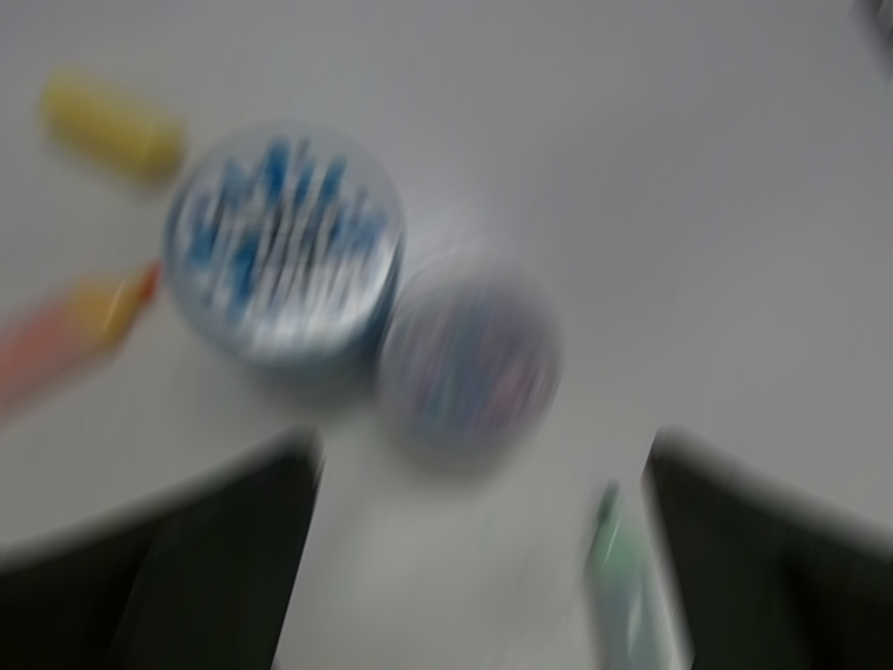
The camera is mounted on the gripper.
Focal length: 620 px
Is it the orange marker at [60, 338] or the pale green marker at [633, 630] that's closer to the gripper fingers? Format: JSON {"result": "pale green marker"}
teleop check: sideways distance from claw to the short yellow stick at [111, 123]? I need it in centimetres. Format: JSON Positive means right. {"right_cm": -12.9}
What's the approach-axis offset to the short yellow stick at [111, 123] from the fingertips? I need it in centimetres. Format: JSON {"result_cm": 12.2}
